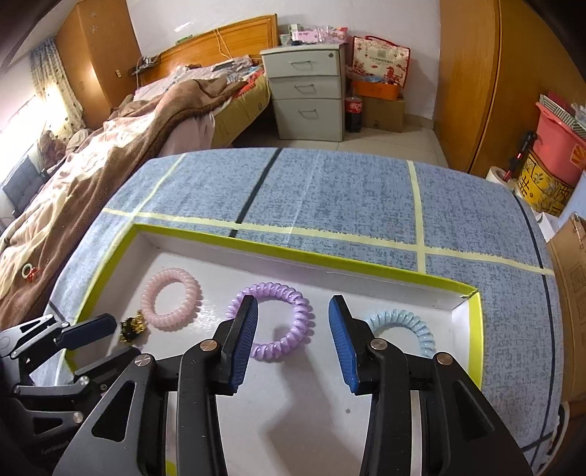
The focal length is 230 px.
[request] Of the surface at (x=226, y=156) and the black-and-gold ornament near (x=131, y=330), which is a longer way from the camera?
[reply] surface at (x=226, y=156)
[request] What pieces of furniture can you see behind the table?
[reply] A bed, a drawer cabinet and wooden cupboards
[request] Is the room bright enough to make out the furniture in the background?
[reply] Yes, daylight from the left keeps the background furniture clearly visible.
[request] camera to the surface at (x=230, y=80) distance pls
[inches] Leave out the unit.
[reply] 38.1
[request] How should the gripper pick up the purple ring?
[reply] Gently pinch its band
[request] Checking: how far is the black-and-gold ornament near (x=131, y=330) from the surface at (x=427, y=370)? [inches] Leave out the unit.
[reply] 7.3
